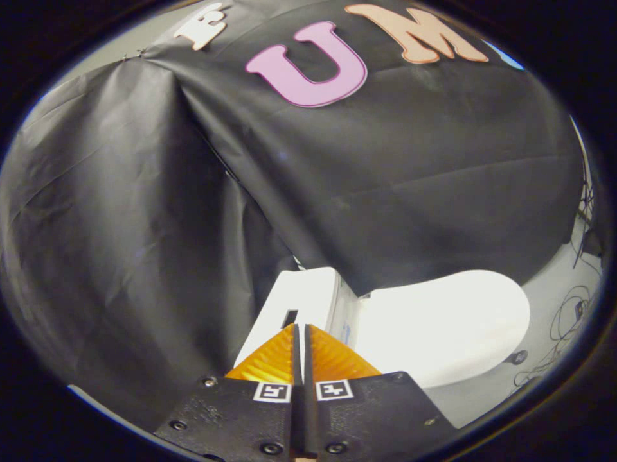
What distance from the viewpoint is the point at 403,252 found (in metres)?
0.574

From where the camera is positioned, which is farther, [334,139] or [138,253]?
[334,139]

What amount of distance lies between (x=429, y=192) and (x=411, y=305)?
345 mm

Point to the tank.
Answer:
(300, 298)

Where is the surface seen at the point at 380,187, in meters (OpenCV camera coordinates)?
(0.186, -0.129, 0.501)

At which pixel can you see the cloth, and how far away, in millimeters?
[146, 224], 357 millimeters

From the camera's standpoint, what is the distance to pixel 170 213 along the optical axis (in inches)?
15.92

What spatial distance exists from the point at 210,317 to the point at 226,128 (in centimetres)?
59.1

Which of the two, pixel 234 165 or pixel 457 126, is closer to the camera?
pixel 457 126

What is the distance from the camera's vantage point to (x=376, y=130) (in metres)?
0.423

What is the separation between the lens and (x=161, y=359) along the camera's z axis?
0.305m

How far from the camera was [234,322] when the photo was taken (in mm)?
469

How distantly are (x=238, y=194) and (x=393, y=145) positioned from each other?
44.1cm

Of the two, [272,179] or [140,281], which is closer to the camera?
[140,281]

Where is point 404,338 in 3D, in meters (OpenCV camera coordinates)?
(0.239, 0.303, 0.404)

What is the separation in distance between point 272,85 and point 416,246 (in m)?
0.663

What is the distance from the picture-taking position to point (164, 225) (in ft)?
1.279

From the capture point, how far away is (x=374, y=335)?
446 mm

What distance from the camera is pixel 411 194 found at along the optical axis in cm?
48.1
